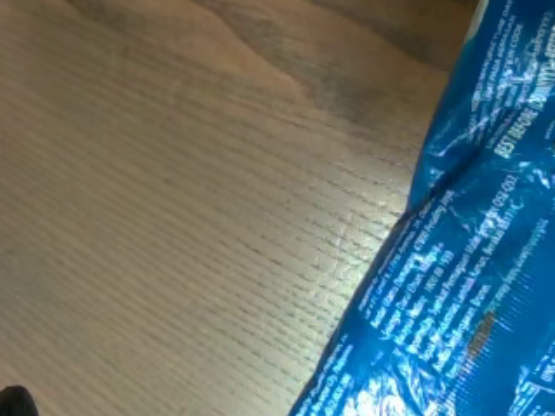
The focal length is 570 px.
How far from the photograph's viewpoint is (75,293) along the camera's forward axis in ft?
0.712

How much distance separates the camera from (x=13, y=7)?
19.7 centimetres

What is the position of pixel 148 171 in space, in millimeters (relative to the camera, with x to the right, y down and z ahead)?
(-41, -12, 182)

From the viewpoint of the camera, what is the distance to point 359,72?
0.453 feet

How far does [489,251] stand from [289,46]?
74mm

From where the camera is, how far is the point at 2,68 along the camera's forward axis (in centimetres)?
20.7

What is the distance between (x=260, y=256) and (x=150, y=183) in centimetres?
4.5

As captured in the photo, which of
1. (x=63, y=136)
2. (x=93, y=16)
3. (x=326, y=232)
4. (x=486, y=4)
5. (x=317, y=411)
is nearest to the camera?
(x=486, y=4)

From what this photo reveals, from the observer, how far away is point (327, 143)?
5.80 inches

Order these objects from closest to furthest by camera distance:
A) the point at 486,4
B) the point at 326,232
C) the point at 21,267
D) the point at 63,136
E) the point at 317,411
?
the point at 486,4 → the point at 317,411 → the point at 326,232 → the point at 63,136 → the point at 21,267

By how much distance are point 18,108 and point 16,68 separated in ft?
0.046

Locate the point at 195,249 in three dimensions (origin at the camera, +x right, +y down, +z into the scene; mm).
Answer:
(-25, 13, 180)

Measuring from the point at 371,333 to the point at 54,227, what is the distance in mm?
139

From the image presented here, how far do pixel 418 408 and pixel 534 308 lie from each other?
3.4cm

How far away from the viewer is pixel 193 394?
0.197m

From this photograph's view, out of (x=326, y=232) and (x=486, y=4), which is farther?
(x=326, y=232)

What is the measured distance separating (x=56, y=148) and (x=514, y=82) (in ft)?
0.518

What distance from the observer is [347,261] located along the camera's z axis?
0.153 meters

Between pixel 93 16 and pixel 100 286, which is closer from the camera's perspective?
pixel 93 16

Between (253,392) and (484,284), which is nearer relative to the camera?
(484,284)

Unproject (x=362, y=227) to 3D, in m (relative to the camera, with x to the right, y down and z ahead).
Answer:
(0.023, 0.005, 0.148)

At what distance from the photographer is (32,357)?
243 millimetres

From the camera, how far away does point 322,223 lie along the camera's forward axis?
0.505 feet
